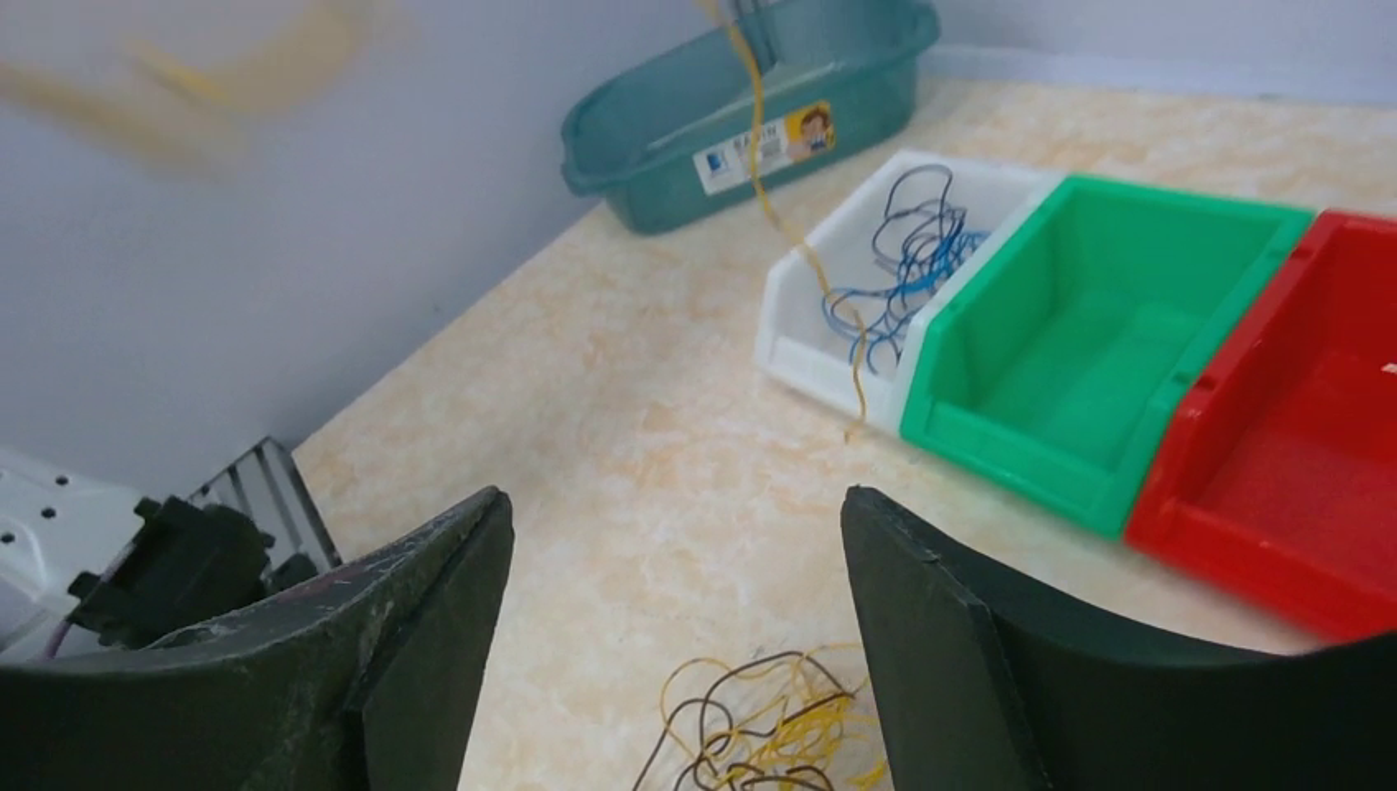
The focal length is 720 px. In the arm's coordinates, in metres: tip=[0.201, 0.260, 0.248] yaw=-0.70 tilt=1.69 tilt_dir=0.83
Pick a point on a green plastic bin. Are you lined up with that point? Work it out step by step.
Green plastic bin: pixel (1074, 338)
Spot straight below the gripper: below the picture
Error right in the picture ≈ 0.168 m
Error up in the picture ≈ 0.246 m
Picture right, in the arm's axes = (cos(yaw), sin(yaw)) = (cos(-0.70), sin(-0.70)) = (0.765, -0.644)
Picture up, in the arm's axes = (-sin(yaw), cos(yaw)) = (0.644, 0.765)
Move = error right × picture right + error up × picture up = 0.168 × (0.765, -0.644) + 0.246 × (0.644, 0.765) = (0.287, 0.080) m
New position = tip + move = (0.201, 0.260) + (0.287, 0.080) = (0.488, 0.340) m
Distance to move = √(0.287² + 0.080²) = 0.298 m
Lined up (within 0.02 m)? 0.298 ≥ 0.02, so no
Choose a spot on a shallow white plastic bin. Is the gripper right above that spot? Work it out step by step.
Shallow white plastic bin: pixel (1002, 190)
Spot straight below the gripper: below the picture
Error right in the picture ≈ 0.152 m
Error up in the picture ≈ 0.319 m
Picture right, in the arm's axes = (cos(yaw), sin(yaw)) = (cos(-0.70), sin(-0.70)) = (0.765, -0.644)
Picture up, in the arm's axes = (-sin(yaw), cos(yaw)) = (0.644, 0.765)
Move = error right × picture right + error up × picture up = 0.152 × (0.765, -0.644) + 0.319 × (0.644, 0.765) = (0.322, 0.146) m
New position = tip + move = (0.201, 0.260) + (0.322, 0.146) = (0.523, 0.406) m
Distance to move = √(0.322² + 0.146²) = 0.354 m
Lined up (within 0.02 m)? 0.354 ≥ 0.02, so no
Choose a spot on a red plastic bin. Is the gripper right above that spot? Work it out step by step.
Red plastic bin: pixel (1264, 511)
Spot straight below the gripper: below the picture
Error right in the picture ≈ 0.200 m
Error up in the picture ≈ 0.110 m
Picture right, in the arm's axes = (cos(yaw), sin(yaw)) = (cos(-0.70), sin(-0.70)) = (0.765, -0.644)
Picture up, in the arm's axes = (-sin(yaw), cos(yaw)) = (0.644, 0.765)
Move = error right × picture right + error up × picture up = 0.200 × (0.765, -0.644) + 0.110 × (0.644, 0.765) = (0.224, -0.045) m
New position = tip + move = (0.201, 0.260) + (0.224, -0.045) = (0.425, 0.215) m
Distance to move = √(0.224² + (-0.045)²) = 0.228 m
Lined up (within 0.02 m)? 0.228 ≥ 0.02, so no
